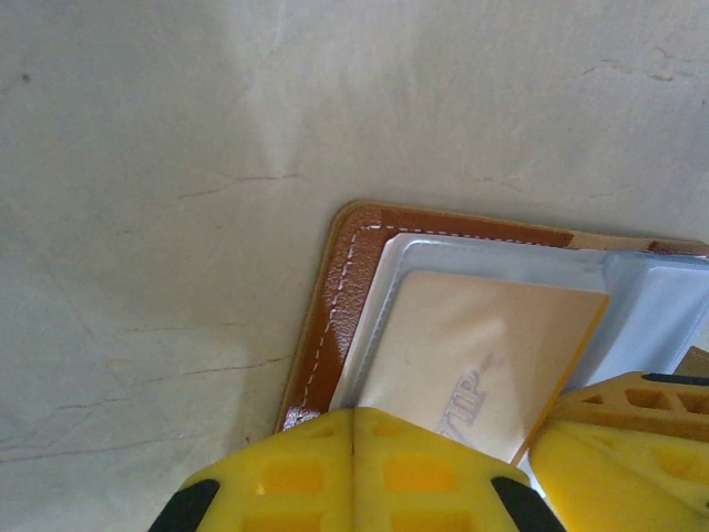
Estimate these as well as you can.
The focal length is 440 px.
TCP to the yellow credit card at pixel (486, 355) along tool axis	1.1 centimetres
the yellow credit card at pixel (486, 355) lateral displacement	Right by 3.0 centimetres
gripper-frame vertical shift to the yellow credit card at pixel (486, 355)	Up by 1.2 centimetres
